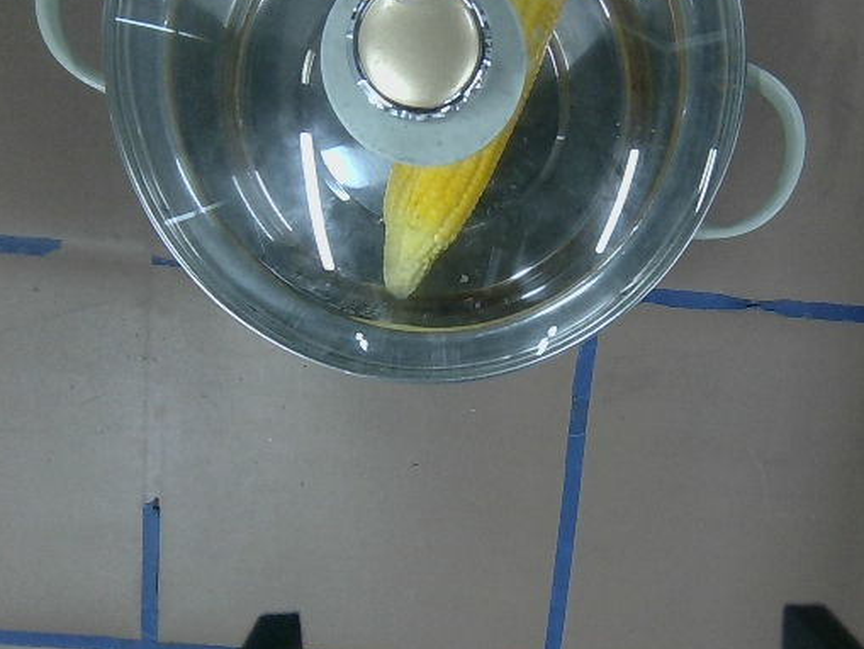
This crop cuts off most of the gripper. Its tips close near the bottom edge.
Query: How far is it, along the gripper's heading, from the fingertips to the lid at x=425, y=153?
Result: 12.3 centimetres
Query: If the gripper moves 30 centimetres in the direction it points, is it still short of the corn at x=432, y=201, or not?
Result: no
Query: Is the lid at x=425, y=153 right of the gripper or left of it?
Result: left
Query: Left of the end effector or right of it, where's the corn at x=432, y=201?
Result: left
